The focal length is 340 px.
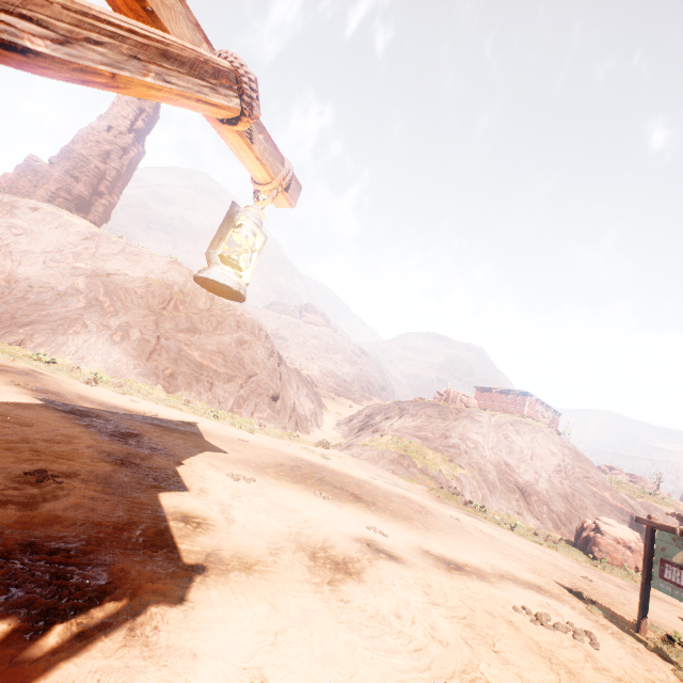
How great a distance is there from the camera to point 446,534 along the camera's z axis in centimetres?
1067

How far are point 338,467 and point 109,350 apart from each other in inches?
687

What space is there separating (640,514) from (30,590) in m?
38.2

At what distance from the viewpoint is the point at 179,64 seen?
0.99 m

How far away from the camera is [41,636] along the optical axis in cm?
236

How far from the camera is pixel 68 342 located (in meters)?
21.9

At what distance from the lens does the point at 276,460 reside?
1359cm

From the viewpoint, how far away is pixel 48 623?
2.49 meters

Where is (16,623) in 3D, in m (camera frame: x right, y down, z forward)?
(-2.28, 1.98, 2.39)

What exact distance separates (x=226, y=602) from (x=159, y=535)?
1484 mm

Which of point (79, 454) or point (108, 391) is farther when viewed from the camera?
point (108, 391)

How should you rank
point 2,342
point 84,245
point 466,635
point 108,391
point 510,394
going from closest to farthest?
point 466,635, point 108,391, point 2,342, point 84,245, point 510,394

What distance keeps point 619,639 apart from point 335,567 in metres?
5.65

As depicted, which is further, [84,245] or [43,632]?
[84,245]

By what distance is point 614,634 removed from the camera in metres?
6.43

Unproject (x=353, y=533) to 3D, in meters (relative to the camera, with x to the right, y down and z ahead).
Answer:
(0.25, 3.92, 6.98)

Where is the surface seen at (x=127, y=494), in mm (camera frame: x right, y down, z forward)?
(-3280, 2347, 5234)

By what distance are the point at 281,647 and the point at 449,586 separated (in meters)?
3.67

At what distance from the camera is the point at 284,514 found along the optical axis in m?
6.93

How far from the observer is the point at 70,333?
890 inches

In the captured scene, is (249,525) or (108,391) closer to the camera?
(249,525)

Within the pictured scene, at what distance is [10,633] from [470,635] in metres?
4.55

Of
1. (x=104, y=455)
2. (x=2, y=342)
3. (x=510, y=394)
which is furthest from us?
(x=510, y=394)
